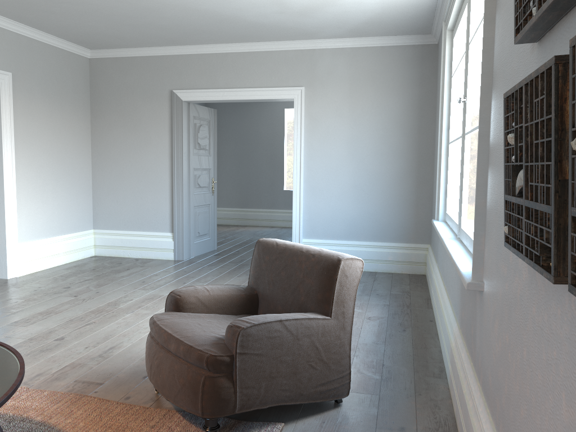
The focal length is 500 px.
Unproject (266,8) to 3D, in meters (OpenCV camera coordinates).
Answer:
(-0.21, -1.94, 4.73)

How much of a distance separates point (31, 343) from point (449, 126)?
3.66 meters

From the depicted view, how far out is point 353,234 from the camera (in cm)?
605

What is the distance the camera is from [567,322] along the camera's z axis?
1011 millimetres

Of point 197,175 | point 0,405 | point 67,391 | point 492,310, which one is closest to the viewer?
point 0,405

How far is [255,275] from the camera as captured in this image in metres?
3.00

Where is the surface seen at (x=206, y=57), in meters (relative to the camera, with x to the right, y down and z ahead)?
(-1.02, -1.95, 6.28)

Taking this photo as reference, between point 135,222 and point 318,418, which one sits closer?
point 318,418

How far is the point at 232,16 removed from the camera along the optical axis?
4994mm

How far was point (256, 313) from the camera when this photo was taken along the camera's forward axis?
2.96 meters

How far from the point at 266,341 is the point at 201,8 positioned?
3661 millimetres

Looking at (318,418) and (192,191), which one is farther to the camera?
(192,191)

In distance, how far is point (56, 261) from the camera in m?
6.08

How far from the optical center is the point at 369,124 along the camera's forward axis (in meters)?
5.89

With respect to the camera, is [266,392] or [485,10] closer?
[485,10]

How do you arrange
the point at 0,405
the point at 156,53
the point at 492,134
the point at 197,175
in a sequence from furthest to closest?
1. the point at 197,175
2. the point at 156,53
3. the point at 492,134
4. the point at 0,405

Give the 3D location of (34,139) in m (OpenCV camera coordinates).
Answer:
(-2.91, -0.83, 5.71)

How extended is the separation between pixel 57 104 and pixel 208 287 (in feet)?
14.3

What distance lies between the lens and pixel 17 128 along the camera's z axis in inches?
215

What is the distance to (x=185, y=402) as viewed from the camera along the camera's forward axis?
7.22 ft

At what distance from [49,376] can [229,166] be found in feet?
25.9

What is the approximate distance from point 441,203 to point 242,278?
2333 mm

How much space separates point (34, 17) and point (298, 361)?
15.4ft
